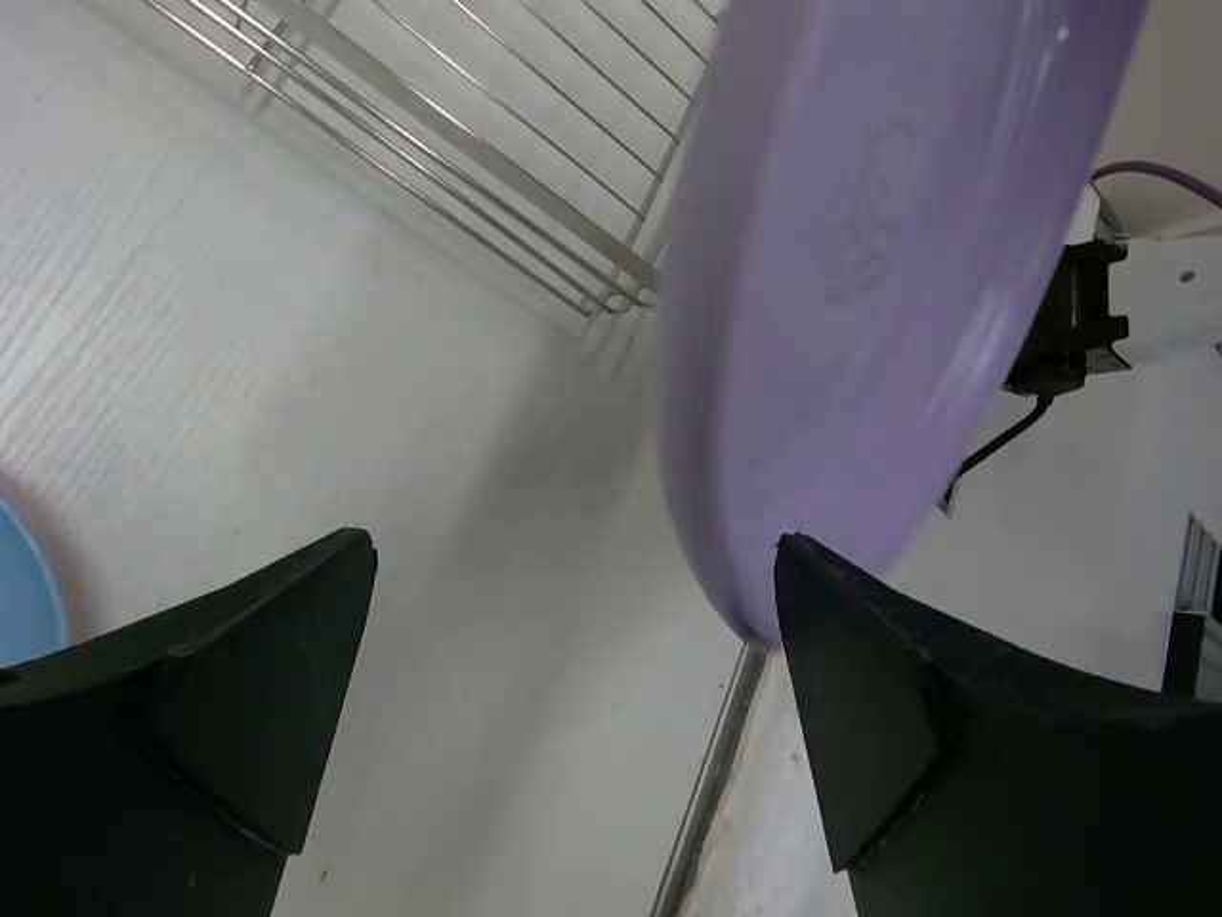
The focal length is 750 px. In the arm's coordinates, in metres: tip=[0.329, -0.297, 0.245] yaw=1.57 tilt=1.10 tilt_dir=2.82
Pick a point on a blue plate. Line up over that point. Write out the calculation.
Blue plate: pixel (31, 602)
Spot straight below the gripper: (328, 555)
Gap right in the image: about -0.109 m
Gap up in the image: about -0.018 m
Image right, in the arm's axes = (cos(yaw), sin(yaw)) = (cos(1.57), sin(1.57)) = (0.001, 1.000)
Image up, in the arm's axes = (-sin(yaw), cos(yaw)) = (-1.000, 0.001)
Move = gap right * image right + gap up * image up = -0.109 * (0.001, 1.000) + (-0.018) * (-1.000, 0.001) = (0.018, -0.109) m
Goal = tip + move = (0.329, -0.297) + (0.018, -0.109) = (0.347, -0.406) m
Length of the move = sqrt(0.018^2 + (-0.109)^2) = 0.110 m
Lined up before moving (within 0.02 m)? 0.110 >= 0.02, so no
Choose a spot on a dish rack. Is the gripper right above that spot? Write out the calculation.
Dish rack: pixel (531, 119)
Spot straight below the gripper: (328, 555)
Gap right in the image: about 0.095 m
Gap up in the image: about 0.242 m
Image right, in the arm's axes = (cos(yaw), sin(yaw)) = (cos(1.57), sin(1.57)) = (0.001, 1.000)
Image up, in the arm's axes = (-sin(yaw), cos(yaw)) = (-1.000, 0.001)
Move = gap right * image right + gap up * image up = 0.095 * (0.001, 1.000) + 0.242 * (-1.000, 0.001) = (-0.242, 0.095) m
Goal = tip + move = (0.329, -0.297) + (-0.242, 0.095) = (0.087, -0.202) m
Length of the move = sqrt((-0.242)^2 + 0.095^2) = 0.260 m
Lined up (within 0.02 m)? 0.260 >= 0.02, so no
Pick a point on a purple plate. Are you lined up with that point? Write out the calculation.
Purple plate: pixel (892, 153)
Spot straight below the gripper: (328, 555)
Gap right in the image: about 0.078 m
Gap up in the image: about 0.098 m
Image right, in the arm's axes = (cos(yaw), sin(yaw)) = (cos(1.57), sin(1.57)) = (0.001, 1.000)
Image up, in the arm's axes = (-sin(yaw), cos(yaw)) = (-1.000, 0.001)
Move = gap right * image right + gap up * image up = 0.078 * (0.001, 1.000) + 0.098 * (-1.000, 0.001) = (-0.098, 0.078) m
Goal = tip + move = (0.329, -0.297) + (-0.098, 0.078) = (0.231, -0.219) m
Length of the move = sqrt((-0.098)^2 + 0.078^2) = 0.125 m
Lined up (within 0.02 m)? 0.125 >= 0.02, so no
